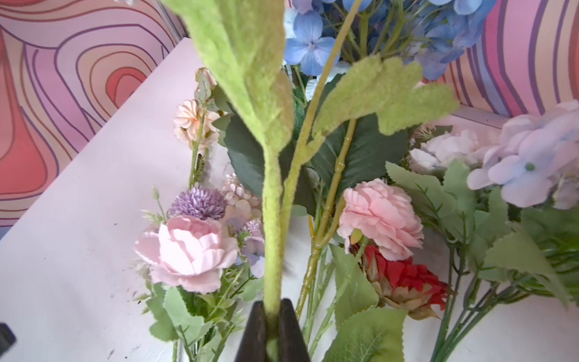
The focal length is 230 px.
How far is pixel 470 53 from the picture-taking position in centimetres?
29.3

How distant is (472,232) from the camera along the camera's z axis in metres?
0.194

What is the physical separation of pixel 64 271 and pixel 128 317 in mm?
147

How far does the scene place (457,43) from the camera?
206mm

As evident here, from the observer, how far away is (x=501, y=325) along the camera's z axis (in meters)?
0.225

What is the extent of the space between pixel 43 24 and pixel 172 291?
1.708 feet

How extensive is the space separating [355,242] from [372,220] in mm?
26

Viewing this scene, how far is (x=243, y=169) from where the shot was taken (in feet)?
0.630

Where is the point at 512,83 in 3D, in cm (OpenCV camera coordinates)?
(26.4, -11.0, 29.6)

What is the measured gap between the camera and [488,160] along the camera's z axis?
0.534 feet

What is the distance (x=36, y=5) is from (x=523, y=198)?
26.10 inches

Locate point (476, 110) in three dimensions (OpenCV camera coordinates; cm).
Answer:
(25.1, -8.9, 33.2)

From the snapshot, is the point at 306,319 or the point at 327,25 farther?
the point at 306,319

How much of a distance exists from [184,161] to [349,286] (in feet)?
0.986

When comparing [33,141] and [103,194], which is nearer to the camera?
[103,194]

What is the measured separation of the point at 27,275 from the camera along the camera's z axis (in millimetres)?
333

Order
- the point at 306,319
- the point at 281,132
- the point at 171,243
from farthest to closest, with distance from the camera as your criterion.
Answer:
the point at 306,319, the point at 171,243, the point at 281,132

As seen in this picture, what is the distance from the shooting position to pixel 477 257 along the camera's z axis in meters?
0.191

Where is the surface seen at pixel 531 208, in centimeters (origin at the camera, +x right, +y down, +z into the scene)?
(14.7, 1.6, 15.3)

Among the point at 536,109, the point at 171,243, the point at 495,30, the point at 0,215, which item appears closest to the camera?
the point at 171,243

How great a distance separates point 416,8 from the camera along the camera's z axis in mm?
190

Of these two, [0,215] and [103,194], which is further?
[0,215]

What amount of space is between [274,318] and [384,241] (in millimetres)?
141
